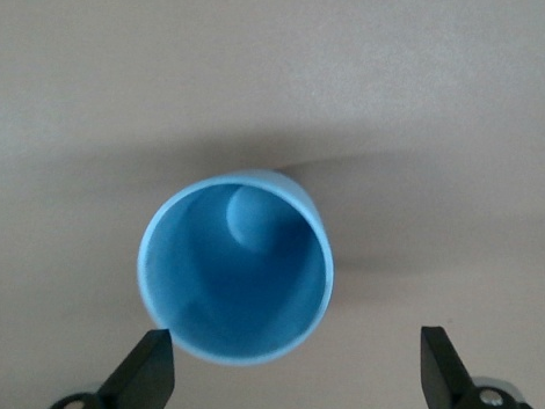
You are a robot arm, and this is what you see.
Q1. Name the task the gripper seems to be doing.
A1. picking up or placing a cup

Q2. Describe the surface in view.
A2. It is a plain, smooth, greyish-beige surface.

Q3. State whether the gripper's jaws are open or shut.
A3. open

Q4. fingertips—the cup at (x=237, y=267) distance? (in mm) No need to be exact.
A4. Around 114 mm.

